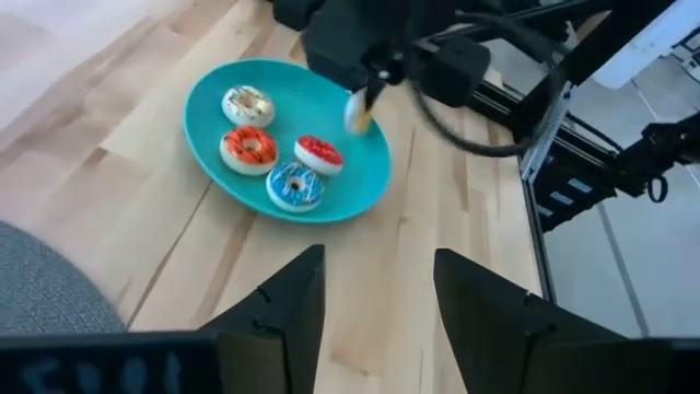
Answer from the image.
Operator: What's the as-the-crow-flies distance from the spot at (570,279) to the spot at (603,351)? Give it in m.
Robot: Roughly 2.078 meters in a straight line.
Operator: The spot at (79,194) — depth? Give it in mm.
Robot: Its depth is about 254 millimeters.
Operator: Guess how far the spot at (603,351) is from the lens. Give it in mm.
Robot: About 47 millimeters from the camera.
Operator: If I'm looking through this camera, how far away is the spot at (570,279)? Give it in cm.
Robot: The depth is 178.8 centimeters.
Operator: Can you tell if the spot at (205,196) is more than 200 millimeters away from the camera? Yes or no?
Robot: Yes
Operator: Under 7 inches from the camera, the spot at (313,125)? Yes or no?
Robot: No
